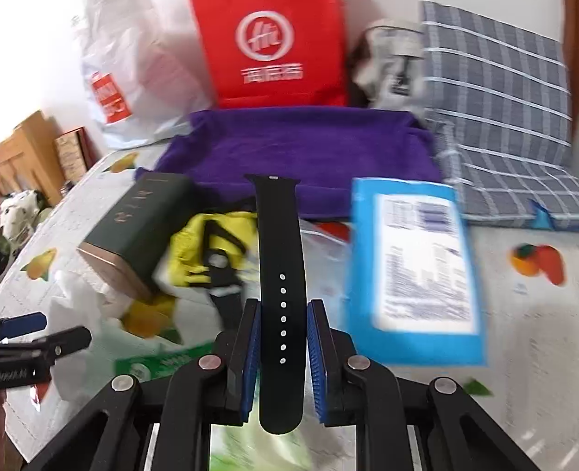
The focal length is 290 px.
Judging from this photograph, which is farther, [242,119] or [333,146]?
[242,119]

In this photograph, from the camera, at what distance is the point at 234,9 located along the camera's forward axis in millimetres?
330

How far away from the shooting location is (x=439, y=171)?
0.278 m

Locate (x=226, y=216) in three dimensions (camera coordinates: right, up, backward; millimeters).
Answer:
(-57, 18, -256)

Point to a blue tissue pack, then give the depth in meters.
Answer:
[412, 268], 0.168 meters

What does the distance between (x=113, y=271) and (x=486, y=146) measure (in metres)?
0.460

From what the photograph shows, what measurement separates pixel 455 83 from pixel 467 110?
1.52 inches

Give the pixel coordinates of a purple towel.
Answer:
[301,152]

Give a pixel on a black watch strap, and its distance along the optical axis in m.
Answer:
(280, 272), 0.124 m

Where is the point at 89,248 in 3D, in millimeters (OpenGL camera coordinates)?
(-185, -12, -217)

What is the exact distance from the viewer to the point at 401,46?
13.06 inches

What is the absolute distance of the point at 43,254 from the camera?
1.032ft

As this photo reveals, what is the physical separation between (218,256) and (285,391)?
0.132m

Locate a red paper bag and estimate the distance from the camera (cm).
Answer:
(273, 31), 35.0 cm

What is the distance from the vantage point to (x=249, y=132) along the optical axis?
439mm

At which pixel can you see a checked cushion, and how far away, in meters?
(496, 101), 0.280 meters

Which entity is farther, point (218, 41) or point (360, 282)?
point (218, 41)

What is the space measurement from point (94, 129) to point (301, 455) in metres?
0.943

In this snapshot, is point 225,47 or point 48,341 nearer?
point 48,341

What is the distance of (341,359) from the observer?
8.0cm

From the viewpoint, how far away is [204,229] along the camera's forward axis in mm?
238

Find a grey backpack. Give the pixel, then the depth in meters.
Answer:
(394,64), 0.358 meters

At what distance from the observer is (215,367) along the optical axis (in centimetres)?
7.1
